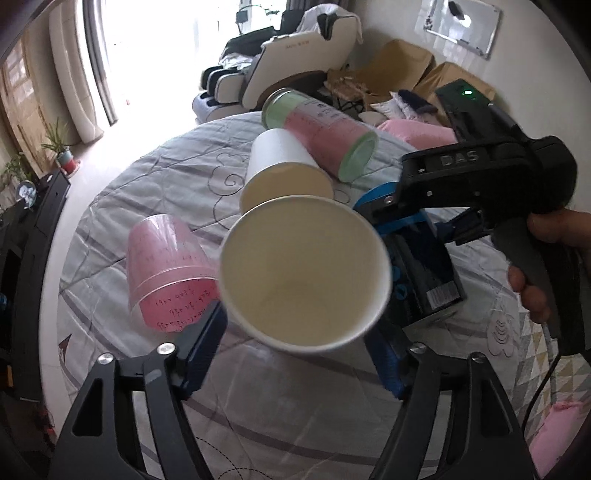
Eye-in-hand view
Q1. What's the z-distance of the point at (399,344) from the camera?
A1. About 74 millimetres.

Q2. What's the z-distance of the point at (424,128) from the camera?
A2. About 696 millimetres.

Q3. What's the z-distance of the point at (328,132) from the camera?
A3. About 207 millimetres.

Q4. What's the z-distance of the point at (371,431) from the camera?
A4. About 116 millimetres.

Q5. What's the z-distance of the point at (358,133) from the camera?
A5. About 198 millimetres.

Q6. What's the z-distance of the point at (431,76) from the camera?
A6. About 986 millimetres.

